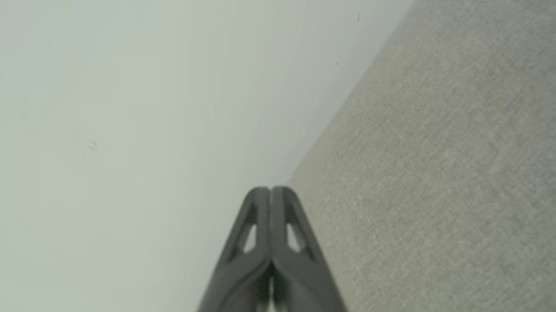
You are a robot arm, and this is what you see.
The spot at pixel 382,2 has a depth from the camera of 22.8 inches.
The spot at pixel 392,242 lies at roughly 9.8 inches from the camera.
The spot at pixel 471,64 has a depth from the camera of 10.1 inches.
